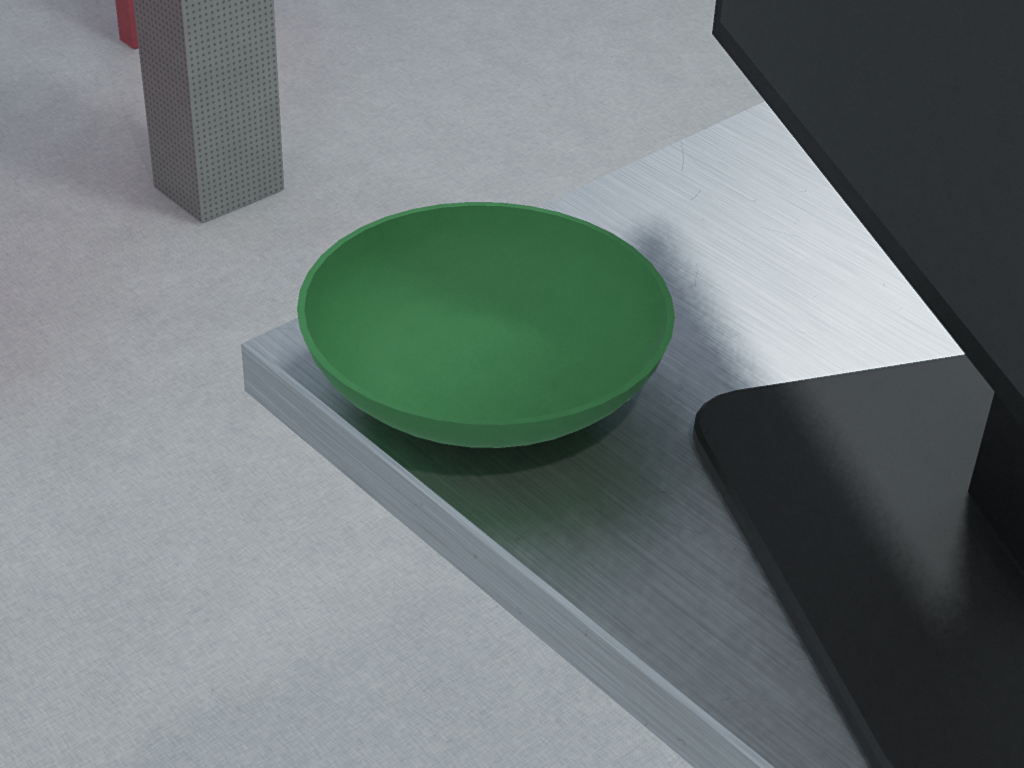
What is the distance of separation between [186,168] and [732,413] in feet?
5.082

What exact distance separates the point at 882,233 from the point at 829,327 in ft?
0.290

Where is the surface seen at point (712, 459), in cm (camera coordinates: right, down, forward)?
(7.9, 3.0, 68.3)

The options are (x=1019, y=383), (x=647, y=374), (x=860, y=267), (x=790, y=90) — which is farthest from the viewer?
(x=860, y=267)

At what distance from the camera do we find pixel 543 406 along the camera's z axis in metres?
0.713

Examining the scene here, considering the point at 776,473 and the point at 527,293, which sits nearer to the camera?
the point at 776,473

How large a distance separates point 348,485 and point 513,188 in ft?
2.018

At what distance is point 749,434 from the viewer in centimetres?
69.4

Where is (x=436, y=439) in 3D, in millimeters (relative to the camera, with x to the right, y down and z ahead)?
(-29, 21, 664)

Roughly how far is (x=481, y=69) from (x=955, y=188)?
6.382 ft

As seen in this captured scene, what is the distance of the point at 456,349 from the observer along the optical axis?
2.431 ft

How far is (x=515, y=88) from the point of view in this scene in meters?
2.481

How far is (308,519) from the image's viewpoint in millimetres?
1763

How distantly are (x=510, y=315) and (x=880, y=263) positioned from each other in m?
0.183

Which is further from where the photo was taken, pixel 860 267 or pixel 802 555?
pixel 860 267

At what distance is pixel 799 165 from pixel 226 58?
1319 mm

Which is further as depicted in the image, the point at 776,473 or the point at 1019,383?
the point at 776,473

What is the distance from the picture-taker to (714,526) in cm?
66.6

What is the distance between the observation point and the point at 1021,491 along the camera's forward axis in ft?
2.074

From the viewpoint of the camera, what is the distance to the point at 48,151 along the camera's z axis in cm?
230.2

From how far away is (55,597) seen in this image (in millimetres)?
1665

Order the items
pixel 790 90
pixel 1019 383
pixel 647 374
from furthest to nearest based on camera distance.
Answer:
pixel 790 90
pixel 647 374
pixel 1019 383

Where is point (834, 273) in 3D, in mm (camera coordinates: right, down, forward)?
(150, -51, 803)
